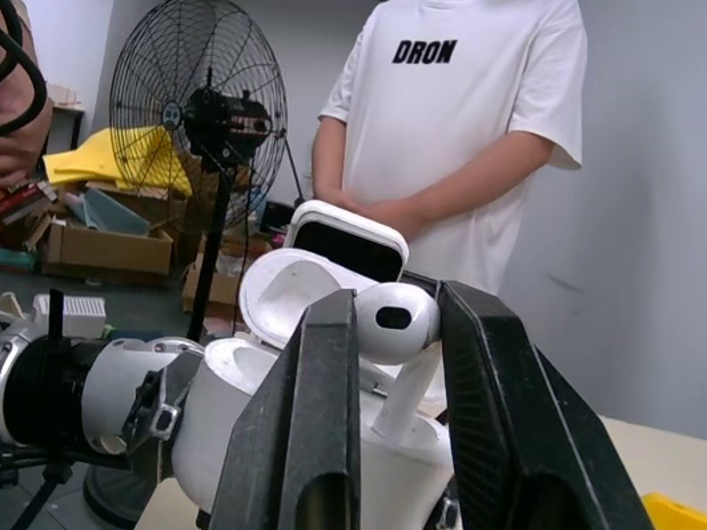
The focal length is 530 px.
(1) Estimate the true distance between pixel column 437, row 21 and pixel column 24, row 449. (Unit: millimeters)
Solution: about 930 mm
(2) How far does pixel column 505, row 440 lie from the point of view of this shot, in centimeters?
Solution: about 6.2 cm
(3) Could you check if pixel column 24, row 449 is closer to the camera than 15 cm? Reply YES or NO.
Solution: NO
